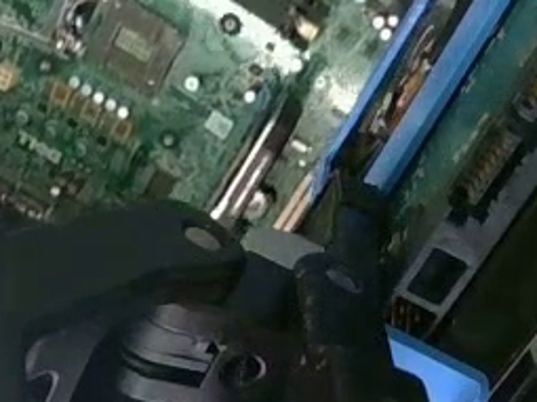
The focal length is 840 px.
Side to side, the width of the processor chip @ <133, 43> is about 43 millimeters.
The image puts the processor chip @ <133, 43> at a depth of 437 millimeters.
